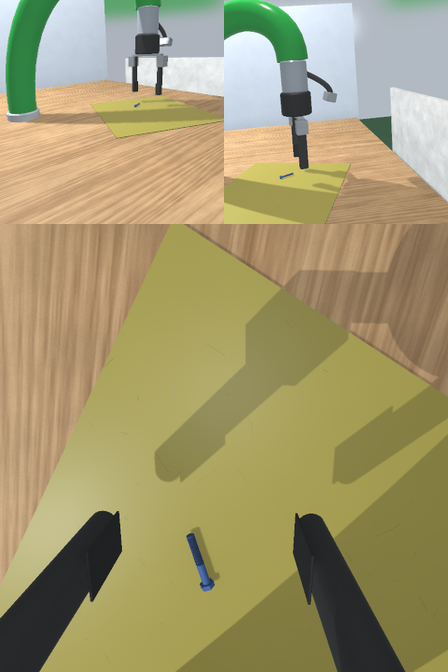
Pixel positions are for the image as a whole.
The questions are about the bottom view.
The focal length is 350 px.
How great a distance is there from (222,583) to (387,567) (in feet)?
0.336

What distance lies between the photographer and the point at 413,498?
19.8cm

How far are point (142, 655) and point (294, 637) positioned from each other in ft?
0.336

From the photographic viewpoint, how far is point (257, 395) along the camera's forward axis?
185 millimetres

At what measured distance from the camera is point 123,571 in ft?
0.713

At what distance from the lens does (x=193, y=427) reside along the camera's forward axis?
19.1 centimetres

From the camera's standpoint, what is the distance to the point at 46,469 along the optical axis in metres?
0.202

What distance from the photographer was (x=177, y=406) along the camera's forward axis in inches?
7.38

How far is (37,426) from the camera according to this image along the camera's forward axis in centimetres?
19.5

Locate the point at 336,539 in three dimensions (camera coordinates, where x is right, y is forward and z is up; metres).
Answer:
(0.068, 0.207, -0.055)

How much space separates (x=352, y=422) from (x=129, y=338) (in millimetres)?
125

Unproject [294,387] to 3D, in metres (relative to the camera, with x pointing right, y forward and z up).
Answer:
(0.037, 0.183, 0.032)

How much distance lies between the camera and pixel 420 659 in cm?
23.0

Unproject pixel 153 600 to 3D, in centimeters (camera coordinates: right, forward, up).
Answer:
(-4.5, 22.3, -9.8)

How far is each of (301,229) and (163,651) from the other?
0.262 metres

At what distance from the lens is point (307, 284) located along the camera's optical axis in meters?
0.170
